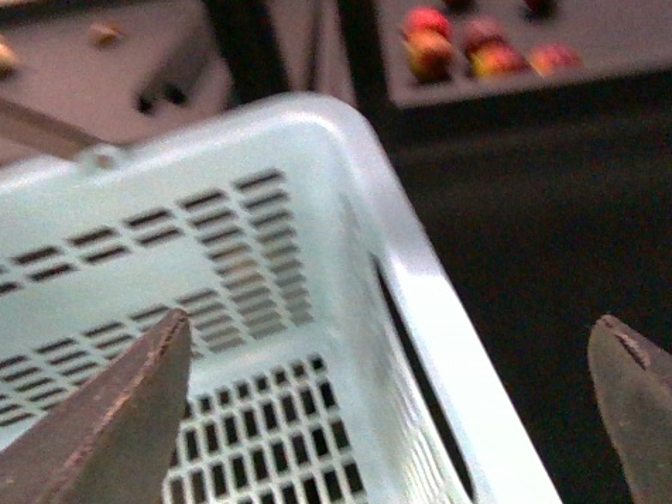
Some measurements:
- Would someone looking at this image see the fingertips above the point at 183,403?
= yes
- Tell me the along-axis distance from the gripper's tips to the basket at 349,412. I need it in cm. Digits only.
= 18.4
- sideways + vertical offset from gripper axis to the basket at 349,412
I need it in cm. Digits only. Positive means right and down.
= [-0.6, 24.2]
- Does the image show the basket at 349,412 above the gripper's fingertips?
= no
